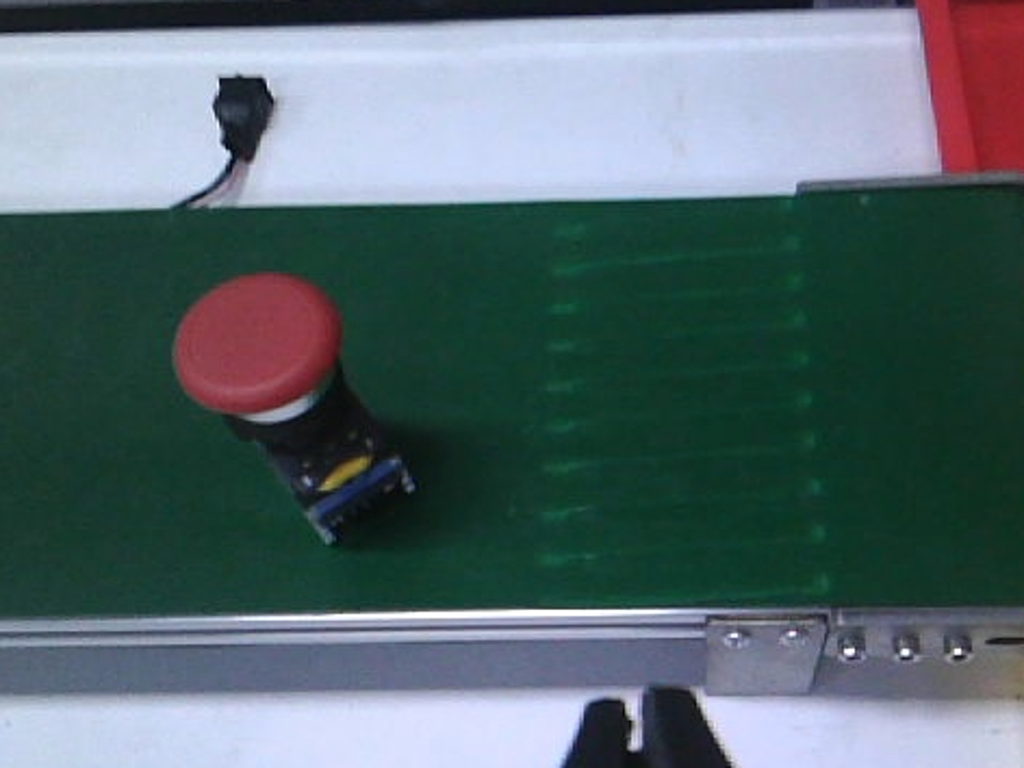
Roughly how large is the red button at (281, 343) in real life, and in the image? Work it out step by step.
True size ~ 3.7 cm
Edges: (176, 343), (339, 343)
Apparent size = 339 - 176 = 163 px
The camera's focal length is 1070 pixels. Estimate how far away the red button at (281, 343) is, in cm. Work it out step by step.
Distance from the camera = focal length * true size / apparent size = 1070 * 3.7 / 163 = 24.3 cm
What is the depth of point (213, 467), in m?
0.315
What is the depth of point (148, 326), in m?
0.339
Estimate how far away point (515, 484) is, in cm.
30.8
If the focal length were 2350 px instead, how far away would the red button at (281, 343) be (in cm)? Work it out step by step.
Distance from the camera = focal length * true size / apparent size = 2350 * 3.7 / 163 = 53.3 cm
